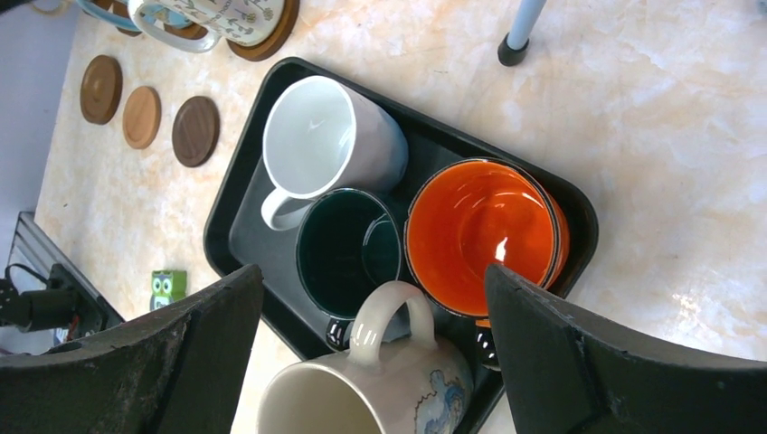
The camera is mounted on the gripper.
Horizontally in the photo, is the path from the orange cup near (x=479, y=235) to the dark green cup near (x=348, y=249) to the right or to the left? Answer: left
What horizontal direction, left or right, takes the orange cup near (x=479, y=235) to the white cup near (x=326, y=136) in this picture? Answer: left
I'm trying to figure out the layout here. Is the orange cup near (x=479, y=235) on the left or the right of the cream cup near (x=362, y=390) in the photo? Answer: right
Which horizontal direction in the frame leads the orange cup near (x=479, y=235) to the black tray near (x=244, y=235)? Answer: left
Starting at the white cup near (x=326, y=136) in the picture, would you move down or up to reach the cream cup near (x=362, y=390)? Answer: down
